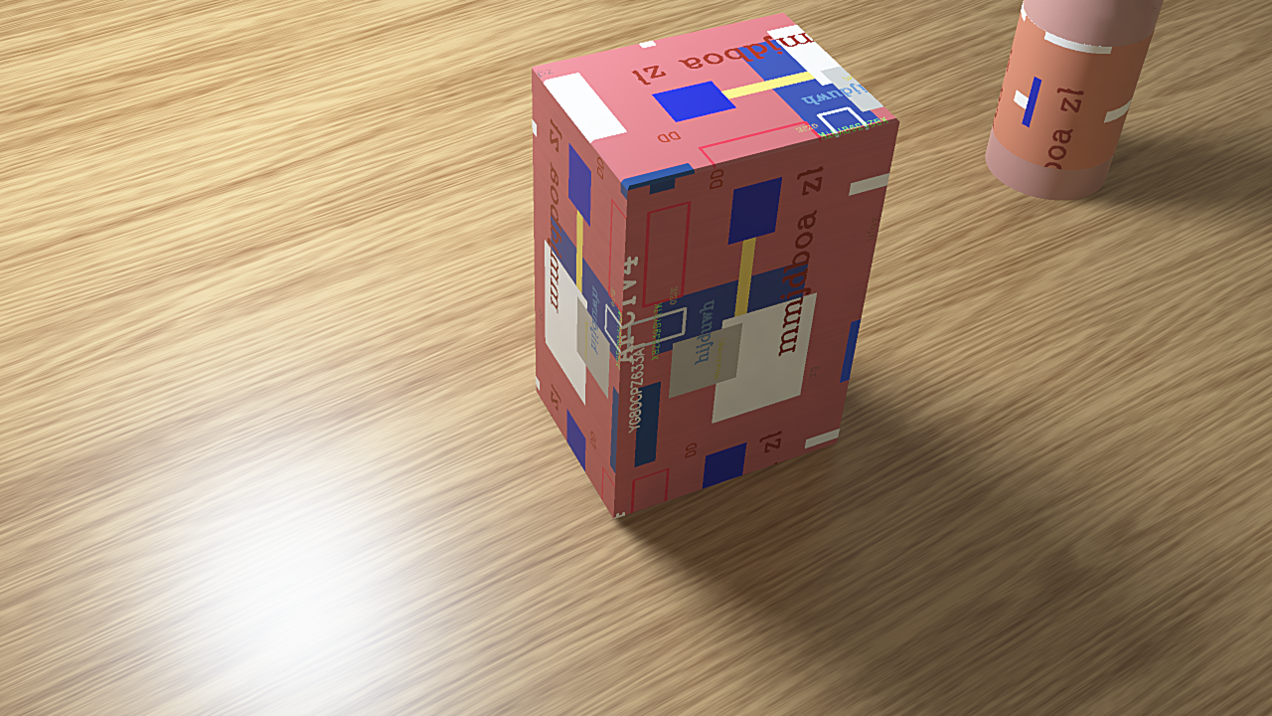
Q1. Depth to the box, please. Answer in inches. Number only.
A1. 14.8

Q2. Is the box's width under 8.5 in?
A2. yep

